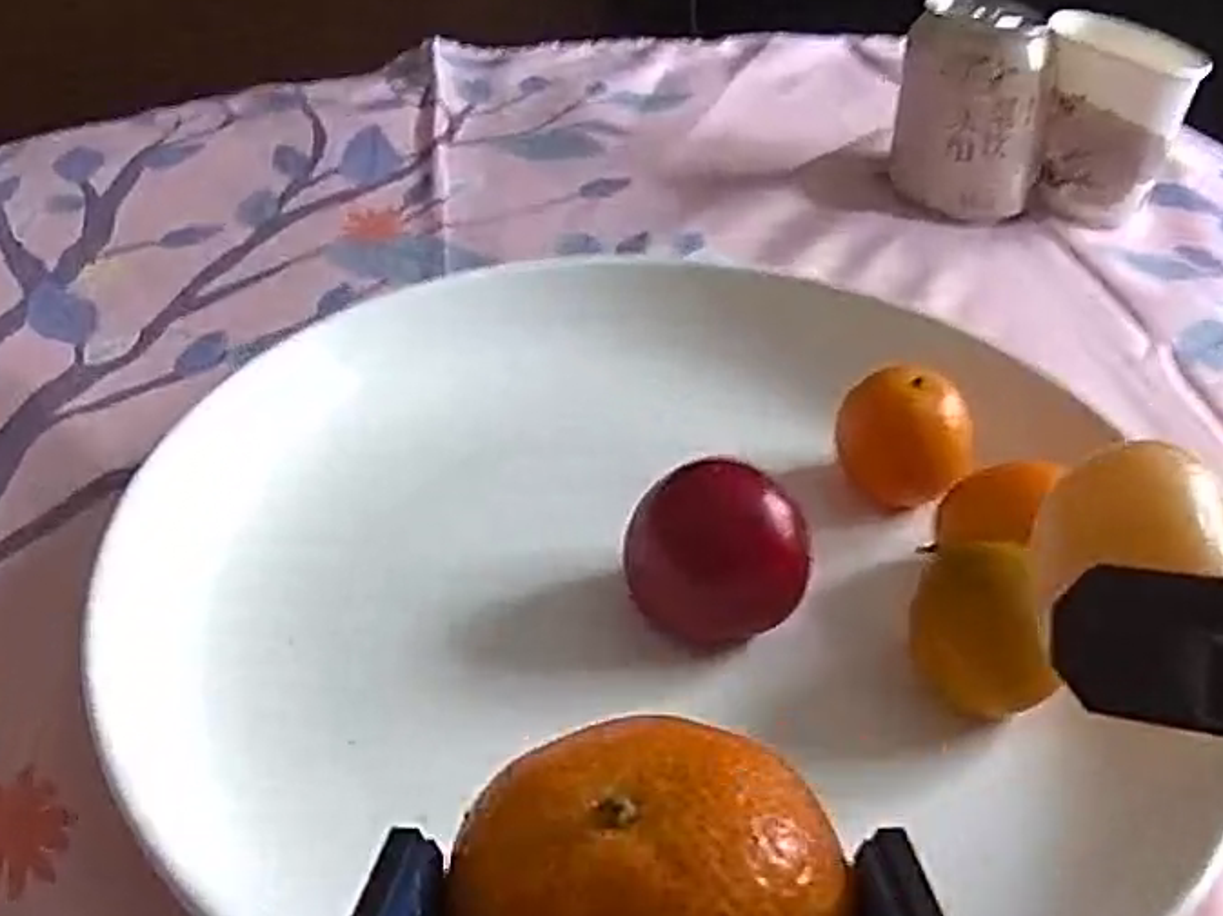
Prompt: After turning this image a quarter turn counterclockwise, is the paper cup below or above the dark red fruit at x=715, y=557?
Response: above

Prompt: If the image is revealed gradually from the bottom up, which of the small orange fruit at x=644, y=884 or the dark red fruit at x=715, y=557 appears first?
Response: the small orange fruit

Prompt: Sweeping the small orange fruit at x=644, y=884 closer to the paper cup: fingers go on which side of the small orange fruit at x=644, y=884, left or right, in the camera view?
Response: left

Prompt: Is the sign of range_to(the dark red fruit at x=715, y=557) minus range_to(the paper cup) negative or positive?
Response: negative

